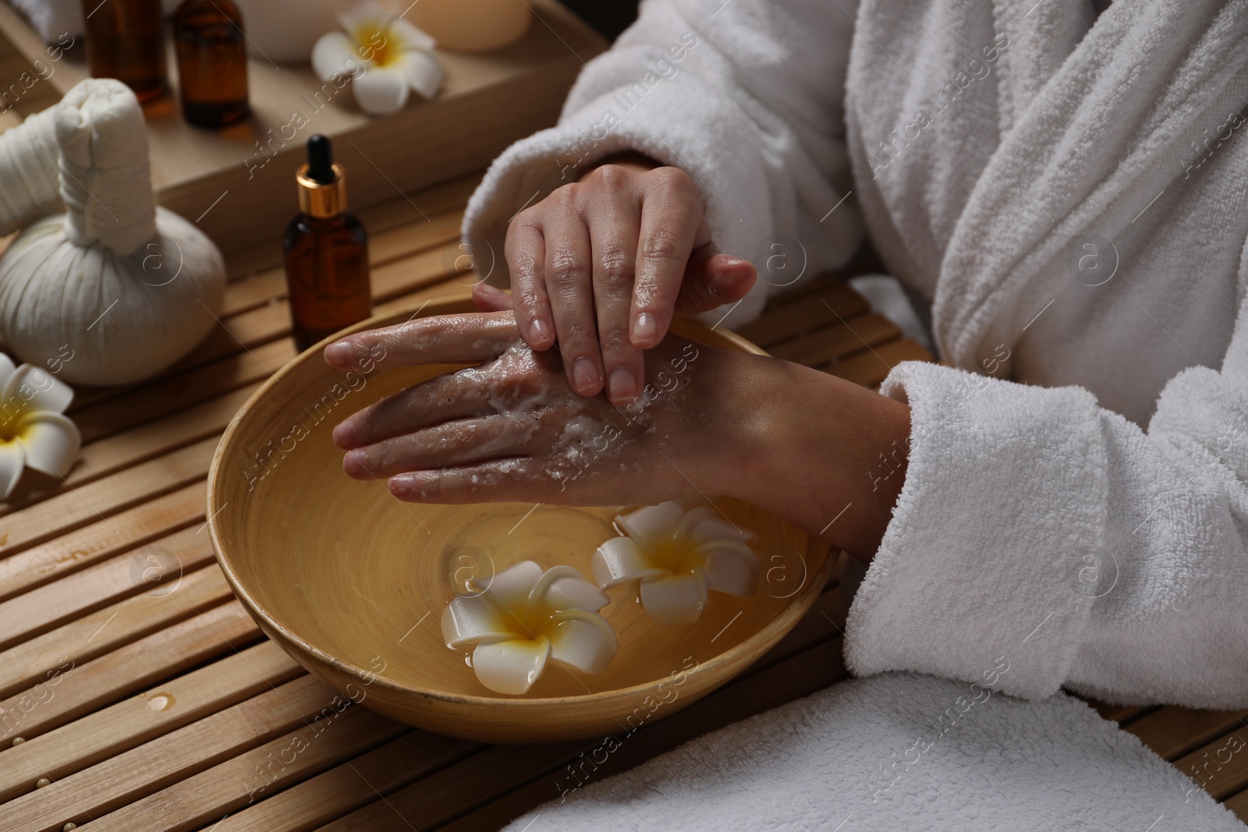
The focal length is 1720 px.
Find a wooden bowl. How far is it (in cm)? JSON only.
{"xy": [417, 563], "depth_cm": 75.2}
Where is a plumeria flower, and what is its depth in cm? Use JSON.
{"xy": [530, 626], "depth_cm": 70.6}
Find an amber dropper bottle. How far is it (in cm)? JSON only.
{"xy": [324, 252], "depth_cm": 83.3}
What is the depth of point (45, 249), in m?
0.802
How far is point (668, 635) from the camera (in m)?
0.723
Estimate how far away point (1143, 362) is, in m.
0.771
